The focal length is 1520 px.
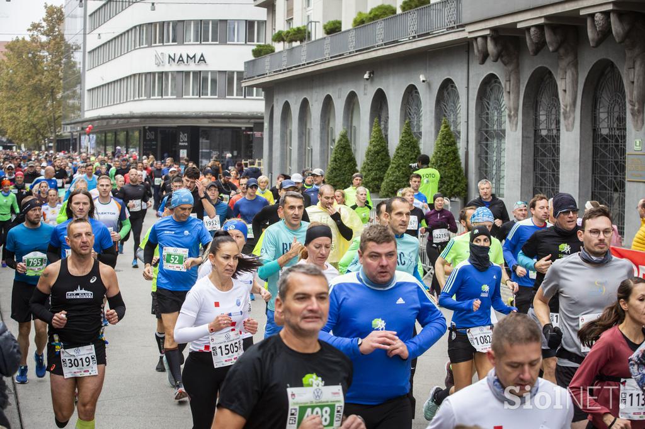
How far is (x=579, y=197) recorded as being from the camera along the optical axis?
31.8 meters

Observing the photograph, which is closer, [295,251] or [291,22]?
[295,251]

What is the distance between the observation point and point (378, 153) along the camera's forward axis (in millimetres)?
47282

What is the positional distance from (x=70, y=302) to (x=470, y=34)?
25.1 m

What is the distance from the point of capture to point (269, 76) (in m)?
64.2

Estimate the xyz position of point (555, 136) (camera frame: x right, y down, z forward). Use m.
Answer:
(5.24, -1.76, 34.03)

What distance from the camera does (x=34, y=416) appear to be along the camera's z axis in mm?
13742

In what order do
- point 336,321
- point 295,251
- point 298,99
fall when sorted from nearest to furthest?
point 336,321 < point 295,251 < point 298,99

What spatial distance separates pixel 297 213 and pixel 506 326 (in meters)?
7.78

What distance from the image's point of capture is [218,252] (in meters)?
11.1

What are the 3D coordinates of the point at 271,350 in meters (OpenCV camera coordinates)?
(-0.22, 0.59, 6.58)

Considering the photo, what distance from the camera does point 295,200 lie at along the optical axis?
14.0m

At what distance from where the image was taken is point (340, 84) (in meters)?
55.5

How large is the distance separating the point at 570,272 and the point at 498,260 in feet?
13.8

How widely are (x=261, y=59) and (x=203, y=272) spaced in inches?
2121

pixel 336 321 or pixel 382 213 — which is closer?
pixel 336 321

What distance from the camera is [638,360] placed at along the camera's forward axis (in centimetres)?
824

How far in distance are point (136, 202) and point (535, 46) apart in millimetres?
9006

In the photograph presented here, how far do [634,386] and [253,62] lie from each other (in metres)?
59.9

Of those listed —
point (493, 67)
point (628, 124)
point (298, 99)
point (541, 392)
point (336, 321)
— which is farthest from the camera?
point (298, 99)

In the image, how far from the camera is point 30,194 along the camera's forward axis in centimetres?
2835

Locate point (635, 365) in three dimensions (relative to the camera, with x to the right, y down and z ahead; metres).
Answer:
(1.70, 0.82, 8.24)

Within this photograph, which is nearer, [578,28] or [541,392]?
[541,392]
